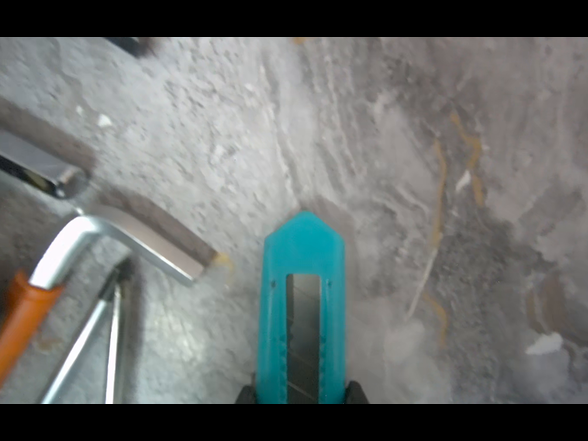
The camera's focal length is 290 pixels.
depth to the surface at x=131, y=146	3.5 inches.
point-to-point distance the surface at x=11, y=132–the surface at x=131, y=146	1.4 inches.
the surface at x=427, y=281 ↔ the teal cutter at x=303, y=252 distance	1.8 inches.
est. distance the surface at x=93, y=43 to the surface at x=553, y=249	6.1 inches.
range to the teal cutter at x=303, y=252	3.3 inches.
